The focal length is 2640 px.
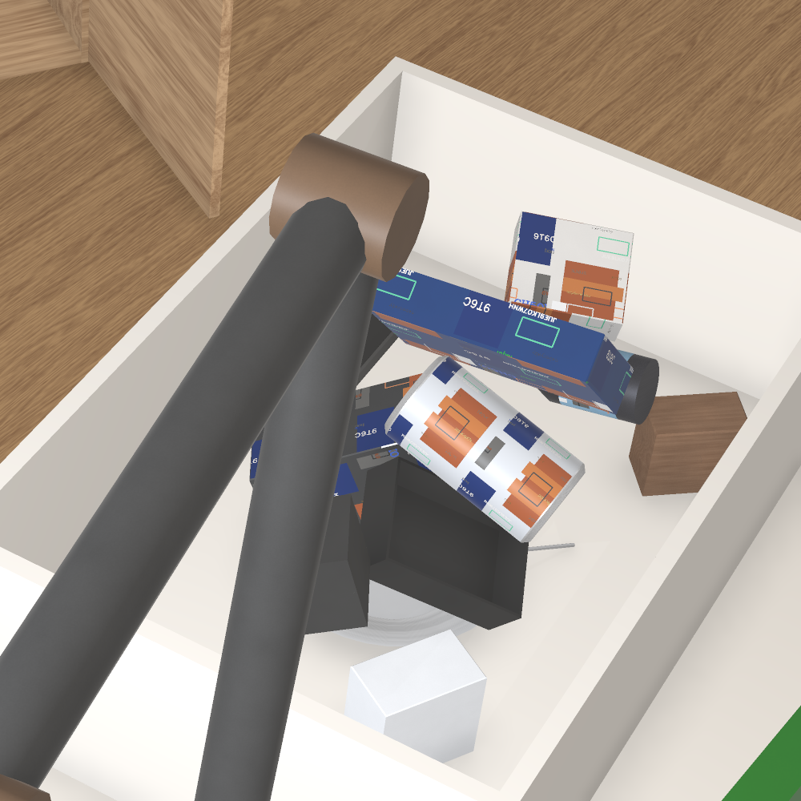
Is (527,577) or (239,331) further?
(527,577)

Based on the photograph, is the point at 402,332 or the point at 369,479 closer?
the point at 369,479

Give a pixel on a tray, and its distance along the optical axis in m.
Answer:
[440, 546], 1.782 m

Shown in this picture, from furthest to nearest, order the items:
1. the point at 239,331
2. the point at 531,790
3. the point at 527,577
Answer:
the point at 527,577 > the point at 531,790 > the point at 239,331

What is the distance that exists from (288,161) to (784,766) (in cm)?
37.5

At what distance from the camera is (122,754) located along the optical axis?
166.6cm

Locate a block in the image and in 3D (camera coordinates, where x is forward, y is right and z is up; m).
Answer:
(684, 440), at (1.907, 0.205, -0.029)

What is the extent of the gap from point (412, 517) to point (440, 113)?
1.267 ft

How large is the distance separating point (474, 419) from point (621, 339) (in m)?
0.391

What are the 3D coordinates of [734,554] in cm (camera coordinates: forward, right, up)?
(187.2, 23.7, -10.9)

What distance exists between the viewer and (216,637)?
180.5 cm

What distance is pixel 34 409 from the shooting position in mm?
2971

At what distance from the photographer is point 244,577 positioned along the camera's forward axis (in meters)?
1.330

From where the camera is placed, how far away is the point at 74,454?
5.701 feet

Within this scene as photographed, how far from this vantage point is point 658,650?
5.717 ft

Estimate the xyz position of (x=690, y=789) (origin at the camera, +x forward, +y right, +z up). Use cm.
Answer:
(175.4, 19.3, -25.9)

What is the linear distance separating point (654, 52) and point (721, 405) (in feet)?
5.658

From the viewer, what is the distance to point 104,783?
1696 millimetres

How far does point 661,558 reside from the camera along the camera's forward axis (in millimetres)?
1668
